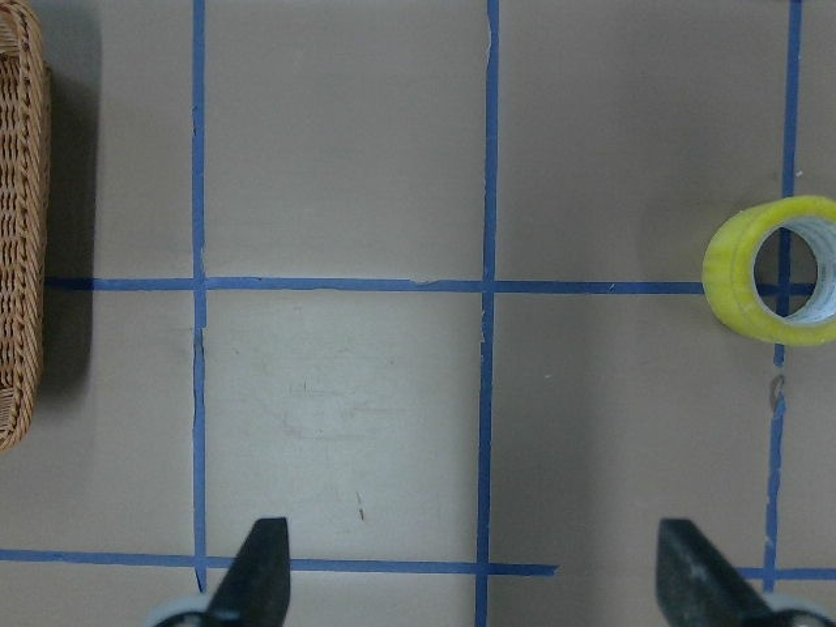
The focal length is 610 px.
> how should the end effector move to reach the yellow tape roll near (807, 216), relative to itself
Right by 272 mm, up by 98 mm, forward by 303 mm.
